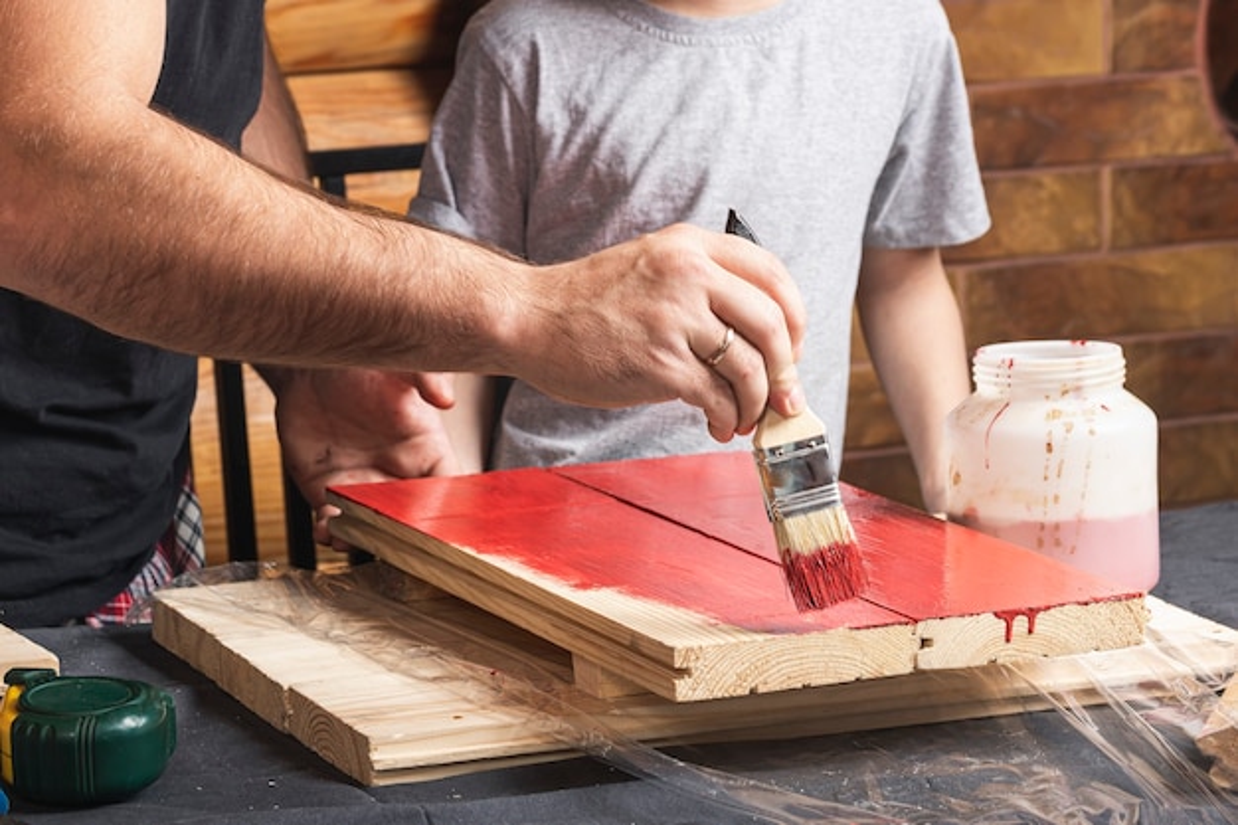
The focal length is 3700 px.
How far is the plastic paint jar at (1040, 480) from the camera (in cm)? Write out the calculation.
Endpoints: (1090, 339), (1090, 573)
Actual span ≈ 12.2 cm
Apparent span = 573 - 339 = 234 px
Depth = focal length × actual span / apparent span = 3700 × 12.2 / 234 = 192.9 cm
